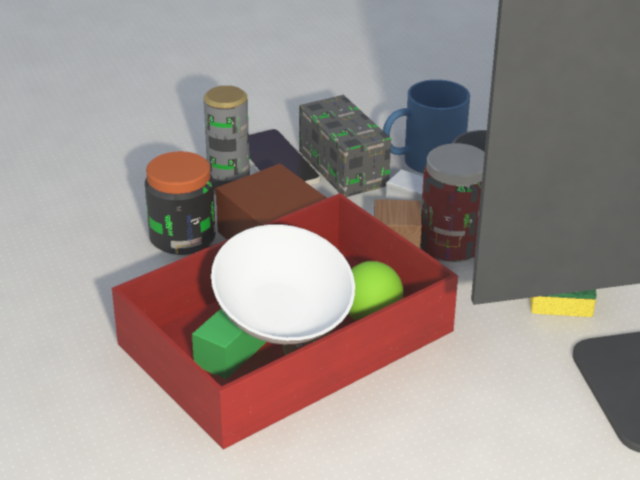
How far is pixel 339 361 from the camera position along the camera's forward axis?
128.1 cm

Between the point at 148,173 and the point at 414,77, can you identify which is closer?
the point at 148,173

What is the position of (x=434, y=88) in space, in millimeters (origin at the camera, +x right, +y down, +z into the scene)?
(148, -196, 1656)

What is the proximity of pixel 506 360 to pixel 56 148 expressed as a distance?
691 millimetres

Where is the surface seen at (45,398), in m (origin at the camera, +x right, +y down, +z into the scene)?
(-0.277, 0.160, 1.290)

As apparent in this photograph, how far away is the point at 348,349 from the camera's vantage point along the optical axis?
128.1 cm

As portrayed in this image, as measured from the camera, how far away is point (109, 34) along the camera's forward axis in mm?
1972

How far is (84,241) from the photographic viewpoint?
59.71 inches

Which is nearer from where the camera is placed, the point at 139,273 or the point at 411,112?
the point at 139,273

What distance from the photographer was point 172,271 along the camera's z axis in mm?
1355

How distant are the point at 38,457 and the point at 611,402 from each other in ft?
1.85

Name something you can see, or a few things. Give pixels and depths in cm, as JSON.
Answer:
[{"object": "bowl", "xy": [282, 284], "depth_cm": 135.3}, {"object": "can", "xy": [227, 134], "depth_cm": 153.9}]

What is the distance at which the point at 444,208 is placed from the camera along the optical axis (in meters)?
1.44

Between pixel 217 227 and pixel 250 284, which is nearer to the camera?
pixel 250 284

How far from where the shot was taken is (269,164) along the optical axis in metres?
1.65

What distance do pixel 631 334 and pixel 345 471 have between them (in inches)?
14.35

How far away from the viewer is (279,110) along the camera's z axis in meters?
1.78

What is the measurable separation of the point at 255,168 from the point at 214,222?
0.16 m
